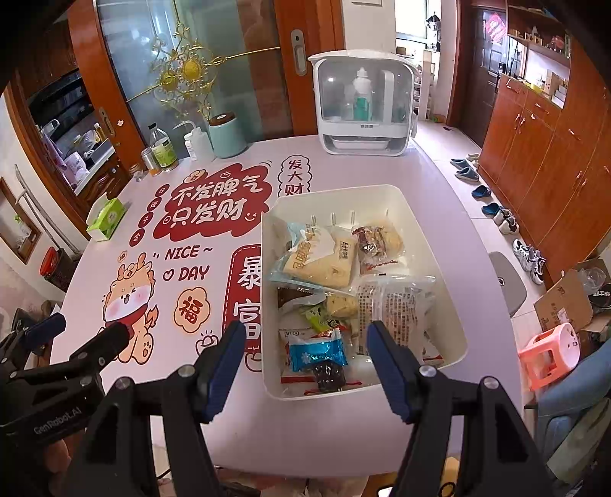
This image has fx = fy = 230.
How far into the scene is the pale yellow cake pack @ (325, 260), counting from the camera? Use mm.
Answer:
I'd estimate 326 millimetres.
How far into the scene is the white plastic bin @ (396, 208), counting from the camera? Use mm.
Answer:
I'd estimate 386 millimetres.
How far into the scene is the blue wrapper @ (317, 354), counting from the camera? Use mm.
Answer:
I'd estimate 266 millimetres.
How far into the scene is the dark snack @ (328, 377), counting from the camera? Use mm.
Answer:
I'd estimate 264 millimetres.
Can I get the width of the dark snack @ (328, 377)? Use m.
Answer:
I'd put it at 0.037 metres.
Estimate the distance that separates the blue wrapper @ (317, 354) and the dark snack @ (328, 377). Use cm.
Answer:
roughly 3.5 centimetres
